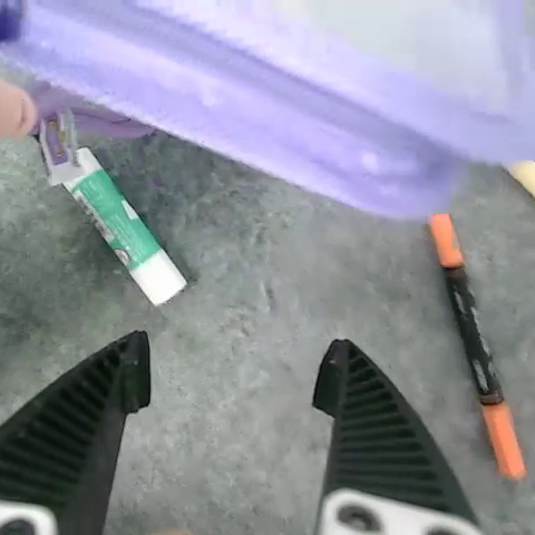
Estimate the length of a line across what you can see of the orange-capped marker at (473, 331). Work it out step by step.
True size ≈ 13.8 cm
Edge pixels: (440, 214), (515, 479)
Apparent size = √((515 - 440)² + (479 - 214)²) = 275 px
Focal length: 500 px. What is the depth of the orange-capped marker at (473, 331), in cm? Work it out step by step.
Depth = focal length · true size / apparent size = 500 · 13.8 / 275 = 25.1 cm
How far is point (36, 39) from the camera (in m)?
0.094
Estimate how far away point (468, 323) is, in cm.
24.4
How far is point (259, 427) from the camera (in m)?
0.260
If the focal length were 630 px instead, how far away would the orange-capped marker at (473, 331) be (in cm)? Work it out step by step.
Depth = focal length · true size / apparent size = 630 · 13.8 / 275 = 31.6 cm
